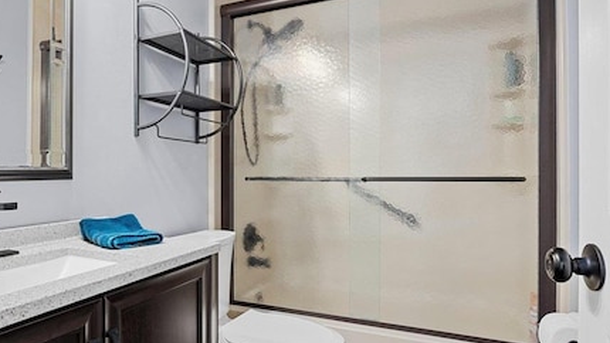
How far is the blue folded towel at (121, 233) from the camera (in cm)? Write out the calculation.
Edges: (83, 239), (157, 232)
Real size ≈ 24.8 cm
Apparent size = √((157 − 83)² + (239 − 232)²) = 74 px
Focal length ≈ 420 px
Distance = focal length × real size / apparent size = 420 × 24.8 / 74 = 140.8 cm
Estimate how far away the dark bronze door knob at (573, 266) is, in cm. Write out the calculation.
Edges: (543, 267), (605, 267)
Real size ≈ 10.1 cm
Apparent size = 605 − 543 = 62 px
Distance = focal length × real size / apparent size = 420 × 10.1 / 62 = 68.4 cm
